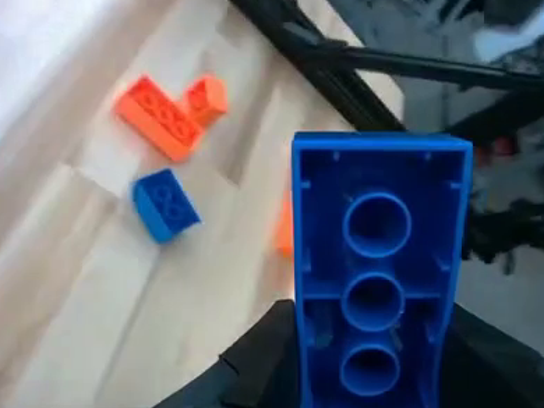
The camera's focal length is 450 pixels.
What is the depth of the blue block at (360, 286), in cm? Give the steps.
Physical size ~ 3.2 cm
Endpoints: (296, 286), (455, 286)
Size in the image = 455 - 296 = 159 px
Distance = focal length * physical size / size in the image = 450 * 3.2 / 159 = 9.1 cm
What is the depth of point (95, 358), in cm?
28.7
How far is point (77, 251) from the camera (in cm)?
29.9
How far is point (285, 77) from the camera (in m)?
0.531
